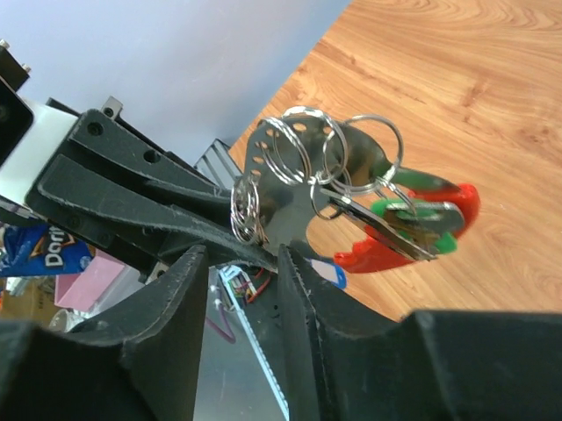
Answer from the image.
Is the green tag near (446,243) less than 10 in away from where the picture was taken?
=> yes
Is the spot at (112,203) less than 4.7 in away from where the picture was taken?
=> no
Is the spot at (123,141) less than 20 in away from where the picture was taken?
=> yes
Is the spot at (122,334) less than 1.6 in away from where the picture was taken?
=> no
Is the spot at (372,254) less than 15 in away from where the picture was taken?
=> yes
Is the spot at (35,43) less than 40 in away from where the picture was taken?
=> yes
